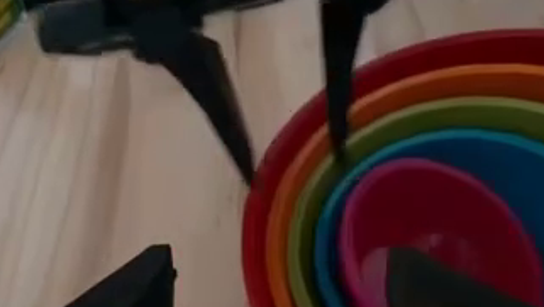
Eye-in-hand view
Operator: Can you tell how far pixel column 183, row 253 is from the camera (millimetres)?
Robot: I'd say 414mm.
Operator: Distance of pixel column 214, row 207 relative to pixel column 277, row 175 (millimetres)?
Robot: Straight line: 142mm.
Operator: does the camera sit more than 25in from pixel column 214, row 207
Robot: No.
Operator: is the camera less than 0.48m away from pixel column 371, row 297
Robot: Yes.
